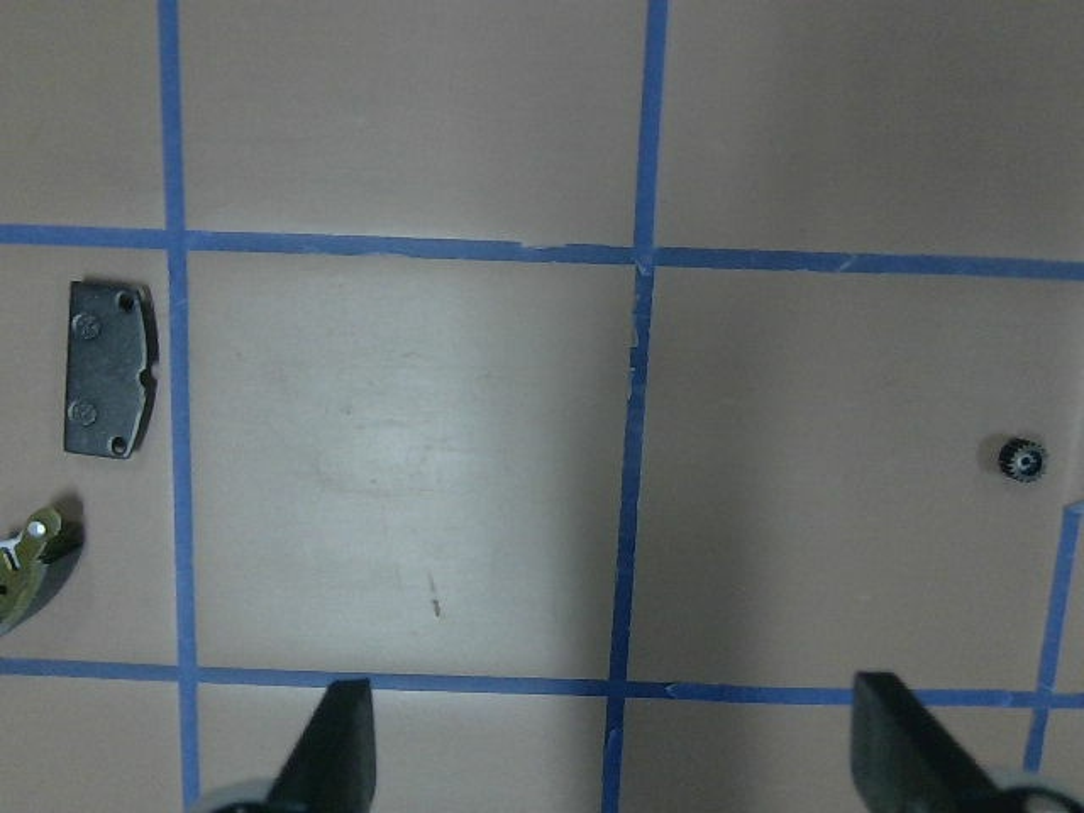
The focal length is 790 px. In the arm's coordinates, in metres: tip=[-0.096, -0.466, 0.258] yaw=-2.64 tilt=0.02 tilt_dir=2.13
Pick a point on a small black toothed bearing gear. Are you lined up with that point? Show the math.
Small black toothed bearing gear: at (1022, 461)
Going straight down, the gripper lands at: (572, 451)
Gap right in the image ≈ 0.239 m
Gap up in the image ≈ -0.010 m
Image right, in the arm's axes = (cos(yaw), sin(yaw)) = (cos(-2.64), sin(-2.64)) = (-0.877, -0.481)
Image up, in the arm's axes = (-sin(yaw), cos(yaw)) = (0.481, -0.877)
Move = gap right * image right + gap up * image up = 0.239 * (-0.877, -0.481) + (-0.010) * (0.481, -0.877) = (-0.214, -0.106) m
Target = tip + move = (-0.096, -0.466) + (-0.214, -0.106) = (-0.310, -0.572) m
Distance to move = sqrt((-0.214)^2 + (-0.106)^2) = 0.239 m
Lined up (within 0.02 m)? 0.239 >= 0.02, so no
